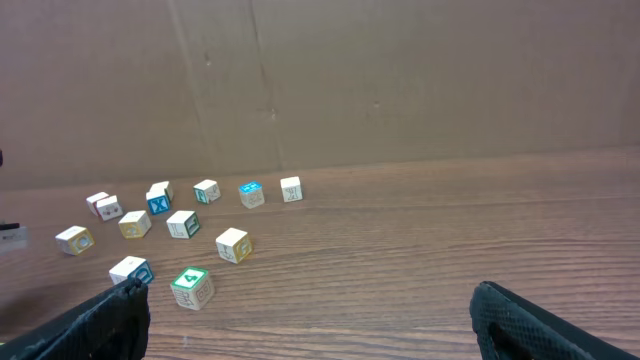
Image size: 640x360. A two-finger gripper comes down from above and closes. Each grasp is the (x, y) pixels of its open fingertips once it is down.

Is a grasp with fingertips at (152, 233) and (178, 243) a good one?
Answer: No

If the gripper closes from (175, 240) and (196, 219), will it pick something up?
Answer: Yes

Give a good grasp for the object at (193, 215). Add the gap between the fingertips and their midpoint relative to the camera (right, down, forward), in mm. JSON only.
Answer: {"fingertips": [[164, 237], [206, 221]], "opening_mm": 62, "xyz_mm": [-195, 75, 481]}

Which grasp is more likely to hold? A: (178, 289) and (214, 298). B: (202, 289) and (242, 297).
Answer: A

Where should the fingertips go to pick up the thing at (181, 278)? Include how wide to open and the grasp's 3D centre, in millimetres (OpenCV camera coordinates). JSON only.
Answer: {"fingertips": [[170, 297], [220, 292]], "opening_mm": 56, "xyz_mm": [-133, 127, 353]}

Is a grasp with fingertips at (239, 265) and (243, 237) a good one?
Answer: Yes

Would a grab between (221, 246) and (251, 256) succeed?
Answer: Yes

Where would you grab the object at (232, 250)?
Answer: [[213, 267], [250, 235]]

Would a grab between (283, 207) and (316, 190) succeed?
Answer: No

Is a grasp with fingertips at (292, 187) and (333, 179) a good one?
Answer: No

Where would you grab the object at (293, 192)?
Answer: [[274, 201], [307, 186]]

